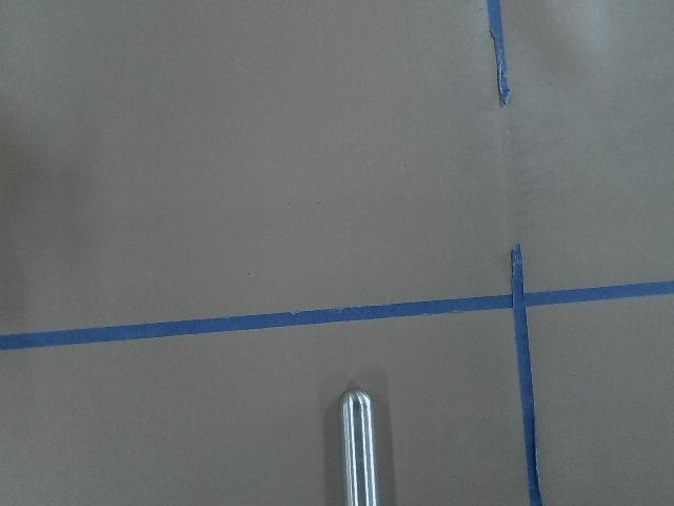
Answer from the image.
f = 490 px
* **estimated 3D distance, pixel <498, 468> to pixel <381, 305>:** 14.6 cm
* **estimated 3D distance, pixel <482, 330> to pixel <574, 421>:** 9.7 cm
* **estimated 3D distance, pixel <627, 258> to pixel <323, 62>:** 27.2 cm
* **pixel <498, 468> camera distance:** 35.5 cm
